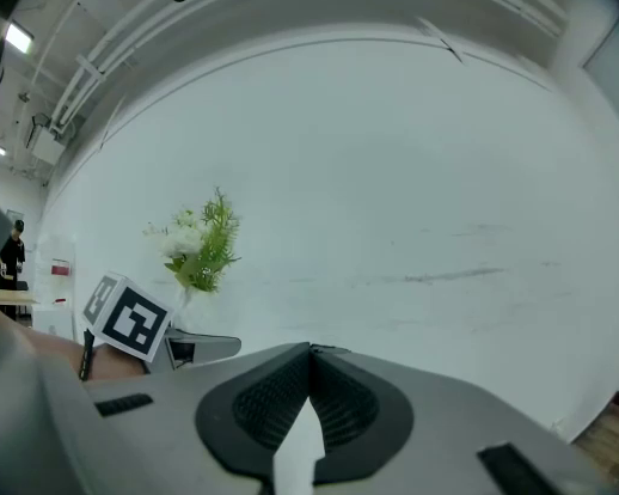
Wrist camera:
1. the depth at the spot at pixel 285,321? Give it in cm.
Approximately 42.5 cm.
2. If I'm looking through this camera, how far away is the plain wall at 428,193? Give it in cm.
Approximately 43.8 cm.
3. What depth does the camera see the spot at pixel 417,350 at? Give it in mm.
Approximately 359 mm.
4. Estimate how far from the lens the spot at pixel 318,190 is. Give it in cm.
Approximately 48.9 cm.
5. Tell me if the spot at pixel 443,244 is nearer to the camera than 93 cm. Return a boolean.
True
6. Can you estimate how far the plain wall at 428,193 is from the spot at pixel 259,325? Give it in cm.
Approximately 57.7 cm.
